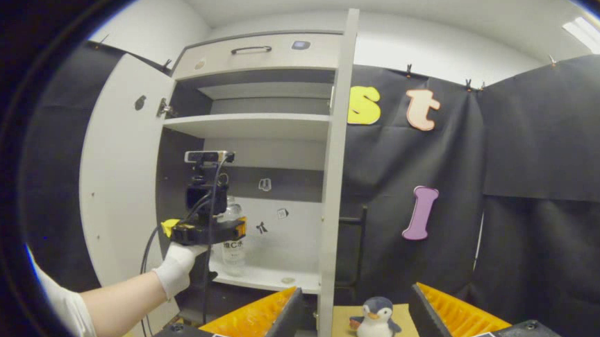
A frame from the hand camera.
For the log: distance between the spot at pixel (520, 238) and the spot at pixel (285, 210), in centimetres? Around 98.5 cm, point to point.
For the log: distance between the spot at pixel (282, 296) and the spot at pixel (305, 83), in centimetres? Around 65.3 cm, point to point.
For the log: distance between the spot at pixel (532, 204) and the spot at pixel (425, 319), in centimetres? Around 94.7 cm, point to point.
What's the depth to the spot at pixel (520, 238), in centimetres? Looks like 52.5 cm.
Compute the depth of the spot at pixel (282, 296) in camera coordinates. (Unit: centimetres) 12.2 cm or so.
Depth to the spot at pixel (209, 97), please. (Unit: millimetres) Somewhere near 763 mm.
